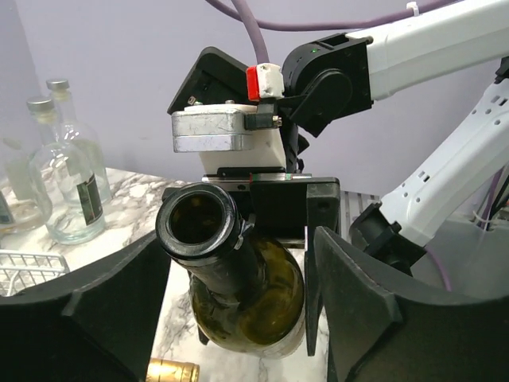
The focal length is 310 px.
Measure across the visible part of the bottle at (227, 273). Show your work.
Physical span ≈ 6.5 cm
Endpoints: (189, 292), (284, 248)
Span in pixels = √((284 − 189)² + (292 − 248)²) = 105 px
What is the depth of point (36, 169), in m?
0.47
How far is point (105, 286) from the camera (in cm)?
8.2
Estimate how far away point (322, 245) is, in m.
0.13
